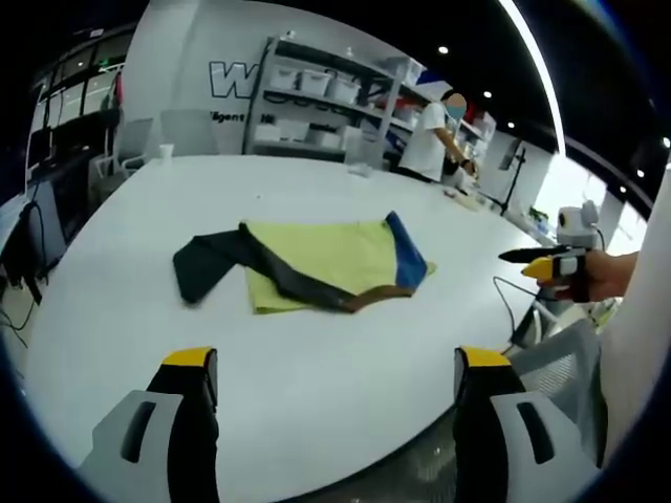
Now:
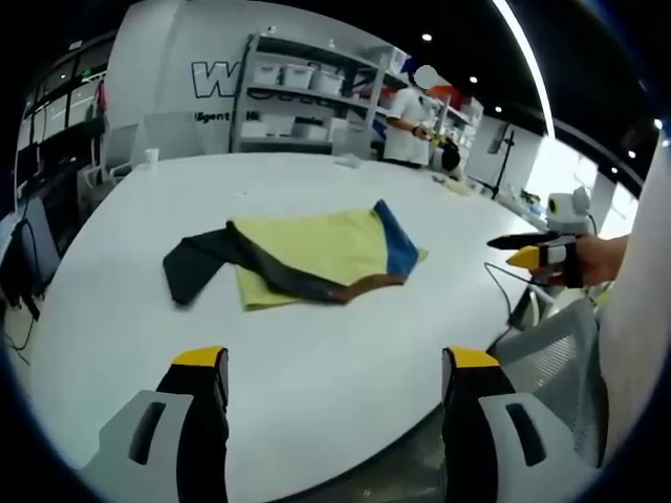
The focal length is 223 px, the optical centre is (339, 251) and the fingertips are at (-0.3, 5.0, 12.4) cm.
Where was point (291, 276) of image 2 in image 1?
[301, 282]
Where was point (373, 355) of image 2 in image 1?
[379, 365]
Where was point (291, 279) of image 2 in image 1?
[302, 285]
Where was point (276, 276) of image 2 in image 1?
[286, 281]
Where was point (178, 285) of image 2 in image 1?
[188, 283]
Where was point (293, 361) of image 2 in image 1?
[299, 366]
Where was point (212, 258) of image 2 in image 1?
[223, 258]
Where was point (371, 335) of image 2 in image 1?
[378, 345]
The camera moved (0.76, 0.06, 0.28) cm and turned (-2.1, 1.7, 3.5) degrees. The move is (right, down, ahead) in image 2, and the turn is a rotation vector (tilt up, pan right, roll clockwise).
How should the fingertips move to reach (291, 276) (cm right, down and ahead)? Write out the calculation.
In image 1: (301, 282)
Lens distortion: small
With the camera's turn undone = (301, 282) rotated by (2.1, -1.7, -3.5) degrees = (296, 276)
Parallax in x = 296 − 291 = 5 px, too small to triangulate
Depth ≈ 30.8 cm
Right of the camera ≈ -6.9 cm
Down from the camera ≈ 3.5 cm
Offset = (right, down, depth) − fingertips = (-6.9, 3.5, 30.8) − (-0.3, 5.0, 12.4) = (-6.6, -1.5, 18.4) cm
Between the fingers? no
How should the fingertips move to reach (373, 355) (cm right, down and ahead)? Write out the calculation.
In image 1: (379, 365)
Lens distortion: small
With the camera's turn undone = (379, 365) rotated by (2.1, -1.7, -3.5) degrees = (378, 352)
Parallax in x = 378 − 373 = 5 px, too small to triangulate
Depth ≈ 23.4 cm
Right of the camera ≈ 3.9 cm
Down from the camera ≈ 12.0 cm
Offset = (right, down, depth) − fingertips = (3.9, 12.0, 23.4) − (-0.3, 5.0, 12.4) = (4.2, 7.0, 11.0) cm
Between the fingers? no
